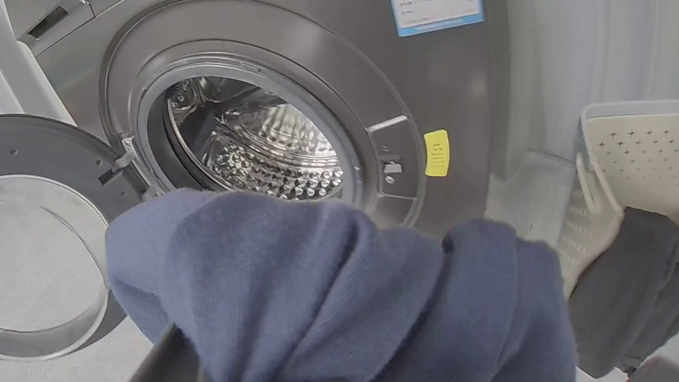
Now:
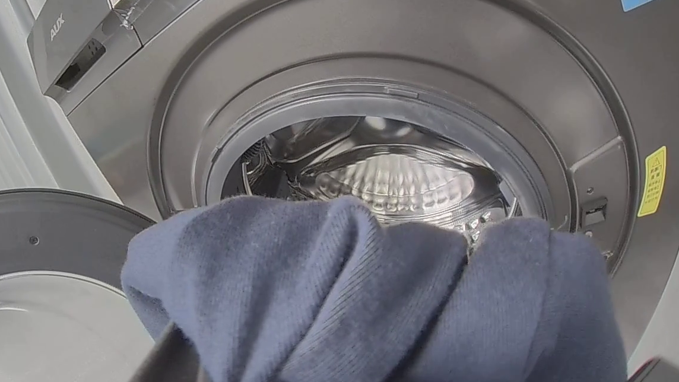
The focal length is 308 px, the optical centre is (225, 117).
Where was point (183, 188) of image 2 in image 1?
[122, 116]
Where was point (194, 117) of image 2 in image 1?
[130, 67]
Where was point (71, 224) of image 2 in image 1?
[40, 140]
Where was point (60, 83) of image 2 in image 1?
[31, 33]
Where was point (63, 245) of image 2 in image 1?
[34, 155]
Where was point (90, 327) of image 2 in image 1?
[53, 213]
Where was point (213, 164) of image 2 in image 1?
[142, 99]
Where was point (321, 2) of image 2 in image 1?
[205, 7]
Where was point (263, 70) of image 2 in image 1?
[173, 42]
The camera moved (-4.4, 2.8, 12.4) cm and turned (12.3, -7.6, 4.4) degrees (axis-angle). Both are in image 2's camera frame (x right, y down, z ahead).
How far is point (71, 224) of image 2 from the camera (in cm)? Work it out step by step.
In image 1: (40, 140)
Lens distortion: too large to triangulate
Estimated depth ≈ 29.0 cm
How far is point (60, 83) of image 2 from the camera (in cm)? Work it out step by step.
In image 1: (31, 33)
Lens distortion: too large to triangulate
Estimated depth ≈ 35.1 cm
